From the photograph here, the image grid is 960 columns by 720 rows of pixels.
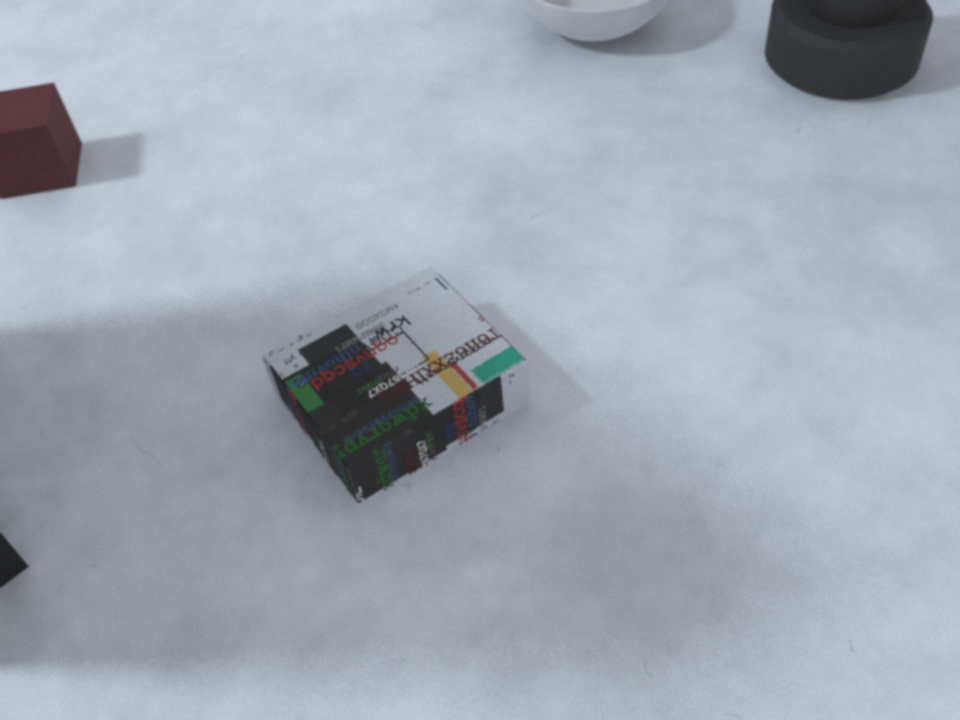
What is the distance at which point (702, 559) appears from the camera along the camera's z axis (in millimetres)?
367

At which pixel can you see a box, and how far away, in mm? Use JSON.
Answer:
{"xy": [397, 382], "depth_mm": 398}

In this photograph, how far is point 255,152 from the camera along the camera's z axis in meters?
0.55

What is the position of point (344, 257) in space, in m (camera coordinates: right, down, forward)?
(-0.067, -0.051, 0.490)

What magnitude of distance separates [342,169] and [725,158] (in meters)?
0.20

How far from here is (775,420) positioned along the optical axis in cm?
40.6

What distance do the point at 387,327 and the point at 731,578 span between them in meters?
0.17

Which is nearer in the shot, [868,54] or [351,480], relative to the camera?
[351,480]

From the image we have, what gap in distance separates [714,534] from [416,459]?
0.389ft

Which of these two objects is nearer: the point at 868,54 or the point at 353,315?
the point at 353,315

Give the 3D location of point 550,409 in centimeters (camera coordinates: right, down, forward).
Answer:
(3.0, 2.1, 41.8)

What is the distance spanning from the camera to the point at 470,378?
0.40m

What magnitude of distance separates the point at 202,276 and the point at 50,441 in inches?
4.29

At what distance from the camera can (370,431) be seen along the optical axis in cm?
38.3

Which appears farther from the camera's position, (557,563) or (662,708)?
(557,563)

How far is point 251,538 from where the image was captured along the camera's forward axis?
0.39 metres

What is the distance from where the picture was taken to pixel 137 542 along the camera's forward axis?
15.37 inches

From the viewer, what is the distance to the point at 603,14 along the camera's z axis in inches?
21.92
